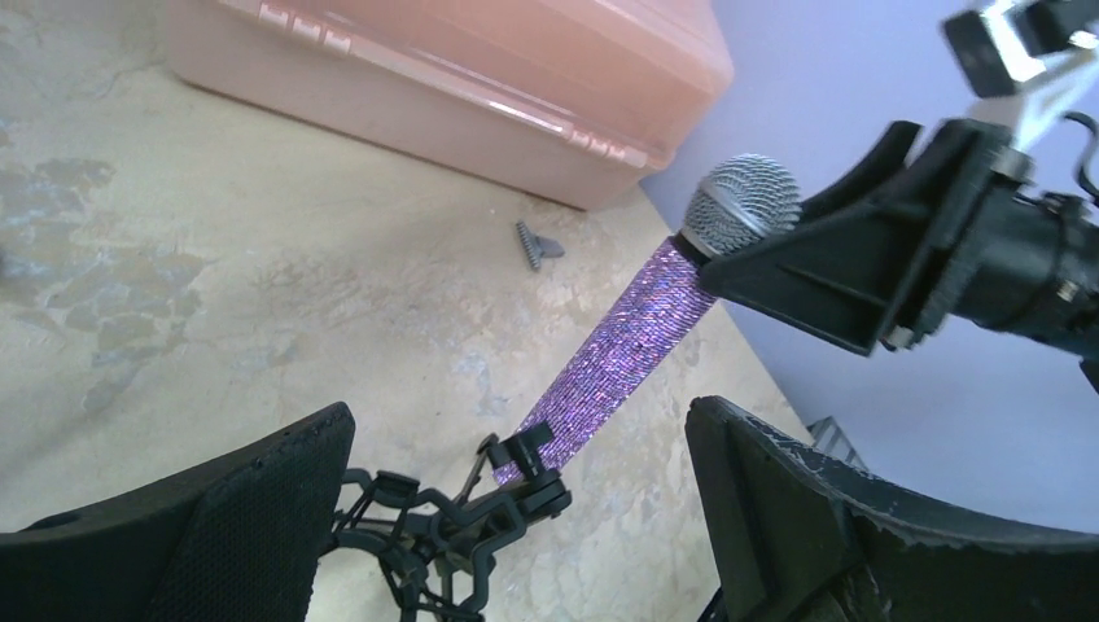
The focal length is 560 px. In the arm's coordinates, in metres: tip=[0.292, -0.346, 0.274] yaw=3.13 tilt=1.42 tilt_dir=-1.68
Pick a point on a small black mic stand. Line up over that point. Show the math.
Small black mic stand: at (434, 531)
Spot straight below the gripper: (414, 488)
Gap right in the picture ≈ 0.010 m
Gap up in the picture ≈ -0.015 m
Picture right, in the arm's axes = (cos(yaw), sin(yaw)) = (cos(3.13), sin(3.13)) = (-1.000, 0.012)
Picture up, in the arm's axes = (-sin(yaw), cos(yaw)) = (-0.012, -1.000)
Move = gap right × picture right + gap up × picture up = 0.010 × (-1.000, 0.012) + (-0.015) × (-0.012, -1.000) = (-0.010, 0.015) m
New position = tip + move = (0.292, -0.346) + (-0.010, 0.015) = (0.282, -0.331) m
Length of the move = √((-0.010)² + 0.015²) = 0.018 m
Lined up already (within 0.02 m)? 0.018 < 0.02, so yes
